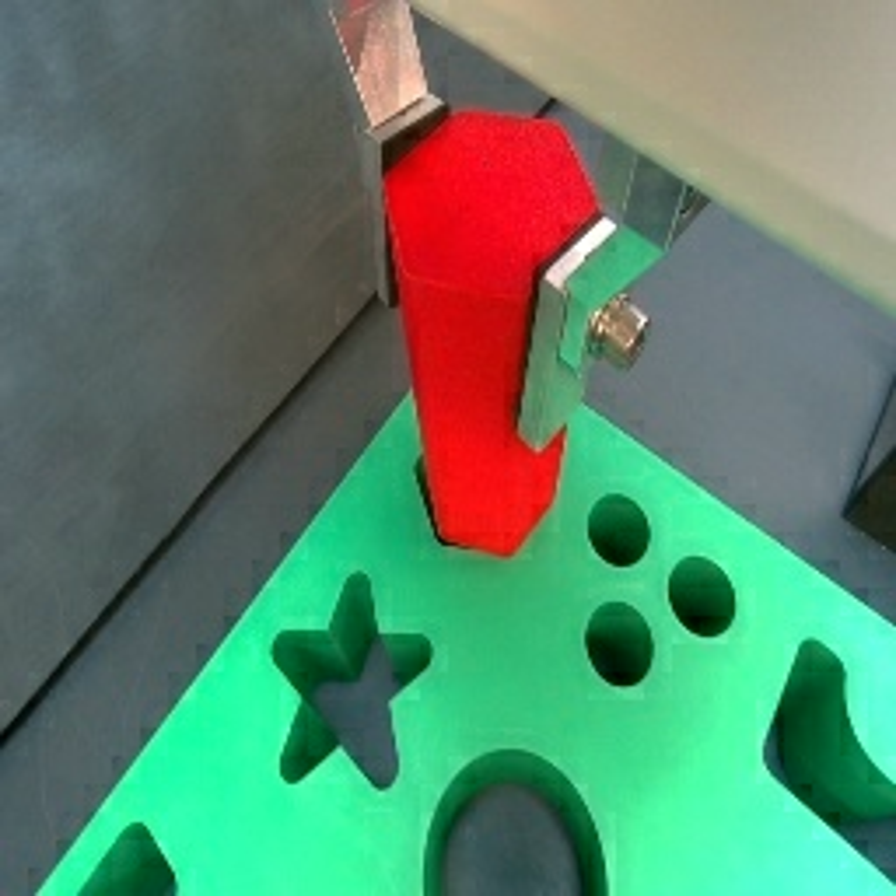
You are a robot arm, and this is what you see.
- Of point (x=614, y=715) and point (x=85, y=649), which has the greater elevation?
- Point (x=614, y=715).
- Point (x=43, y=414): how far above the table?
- ~57 millimeters.
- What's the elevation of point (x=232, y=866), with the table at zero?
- ~50 millimeters.
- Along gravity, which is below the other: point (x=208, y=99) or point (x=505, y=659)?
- Point (x=505, y=659).
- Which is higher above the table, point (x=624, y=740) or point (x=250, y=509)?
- Point (x=624, y=740).
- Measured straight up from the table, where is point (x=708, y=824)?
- ~50 millimeters.
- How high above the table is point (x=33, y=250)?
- ~88 millimeters.
